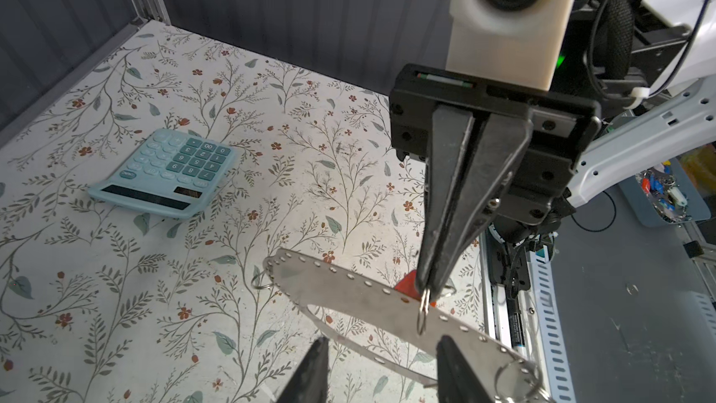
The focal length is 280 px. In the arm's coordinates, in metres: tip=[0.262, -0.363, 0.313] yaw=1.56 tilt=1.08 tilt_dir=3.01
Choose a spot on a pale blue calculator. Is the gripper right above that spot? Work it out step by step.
Pale blue calculator: at (167, 172)
Spot straight below the gripper: (326, 389)
Offset right in the image ≈ -0.245 m
Offset up in the image ≈ 0.237 m
Image right, in the arm's axes = (cos(yaw), sin(yaw)) = (cos(1.56), sin(1.56)) = (0.011, 1.000)
Image up, in the arm's axes = (-sin(yaw), cos(yaw)) = (-1.000, 0.011)
Move = offset right × image right + offset up × image up = -0.245 × (0.011, 1.000) + 0.237 × (-1.000, 0.011) = (-0.240, -0.242) m
Goal = tip + move = (0.262, -0.363) + (-0.240, -0.242) = (0.022, -0.605) m
Distance to move = √((-0.240)² + (-0.242)²) = 0.341 m
Lined up (within 0.02 m)? 0.341 ≥ 0.02, so no
